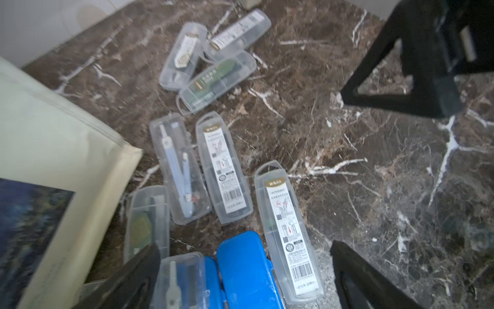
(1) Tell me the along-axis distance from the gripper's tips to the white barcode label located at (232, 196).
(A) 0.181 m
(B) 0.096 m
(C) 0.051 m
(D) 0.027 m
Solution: (B)
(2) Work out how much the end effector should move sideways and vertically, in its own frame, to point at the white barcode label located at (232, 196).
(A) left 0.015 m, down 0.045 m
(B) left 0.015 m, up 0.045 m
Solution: (A)
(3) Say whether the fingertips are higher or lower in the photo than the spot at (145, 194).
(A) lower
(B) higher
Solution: (A)
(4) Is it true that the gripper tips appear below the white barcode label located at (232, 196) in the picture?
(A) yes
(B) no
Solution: (A)
